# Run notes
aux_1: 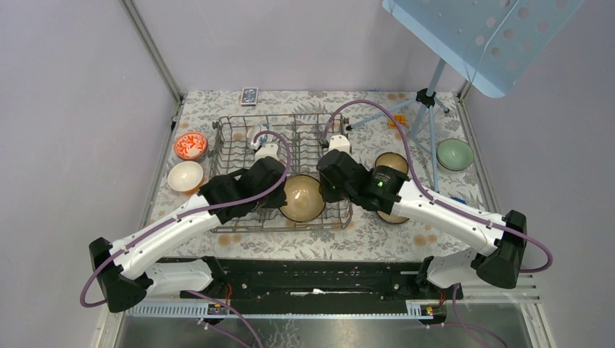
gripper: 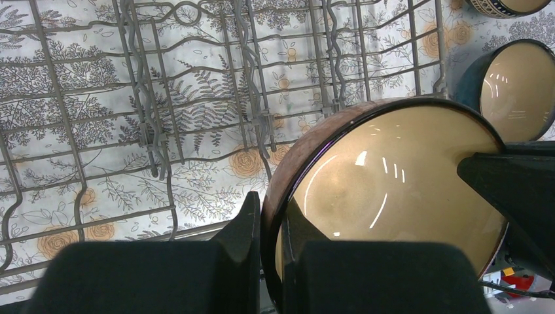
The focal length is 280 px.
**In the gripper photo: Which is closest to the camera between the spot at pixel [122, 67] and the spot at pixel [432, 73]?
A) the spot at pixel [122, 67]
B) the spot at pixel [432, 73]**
A

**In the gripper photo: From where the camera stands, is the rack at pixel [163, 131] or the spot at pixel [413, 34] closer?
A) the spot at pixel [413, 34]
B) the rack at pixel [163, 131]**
B

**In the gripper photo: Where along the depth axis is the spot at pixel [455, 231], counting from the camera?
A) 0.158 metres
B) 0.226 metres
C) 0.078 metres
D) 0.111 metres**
A

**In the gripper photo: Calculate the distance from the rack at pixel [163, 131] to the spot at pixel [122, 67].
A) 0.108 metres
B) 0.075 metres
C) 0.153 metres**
B

